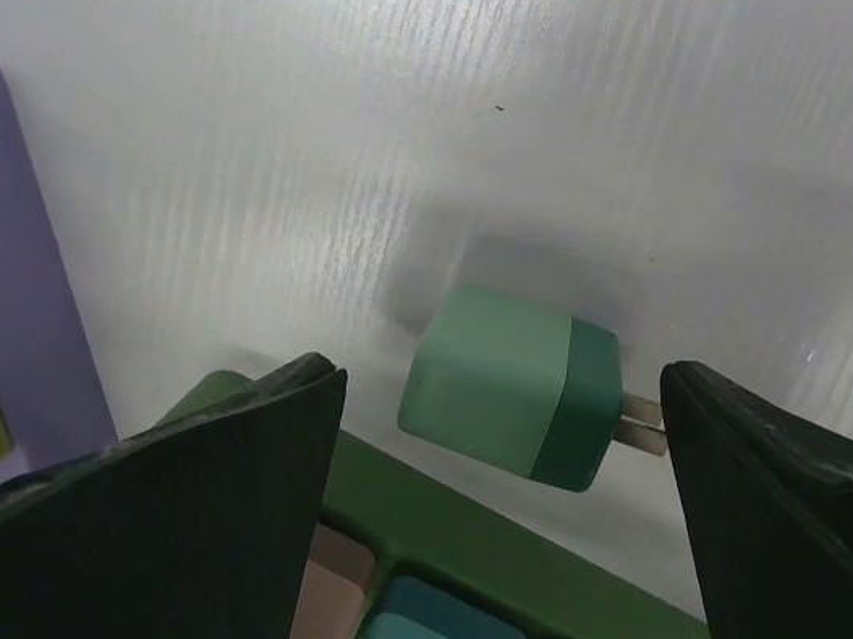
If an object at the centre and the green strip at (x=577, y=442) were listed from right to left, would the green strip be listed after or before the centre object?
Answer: Before.
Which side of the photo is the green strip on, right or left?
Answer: Right.
